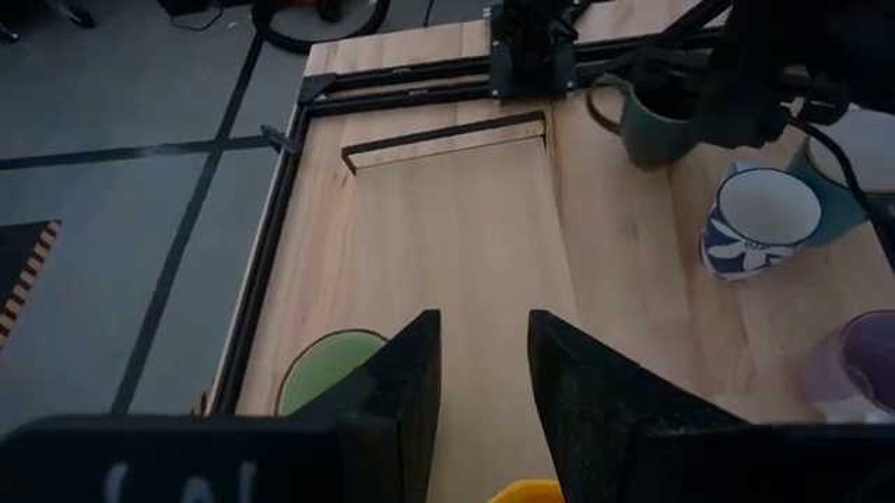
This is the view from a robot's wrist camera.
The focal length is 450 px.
I need to point straight at the green mug at (343, 350). How much left/right, how much up/down? A rough figure will do. Reply in plain English.
Answer: It needs 78 mm left and 97 mm down.
How far does the hand have to reach forward to get level with the green mug at (343, 350)? A rough figure will do. Reply in plain English.
Answer: The green mug at (343, 350) is 150 mm ahead.
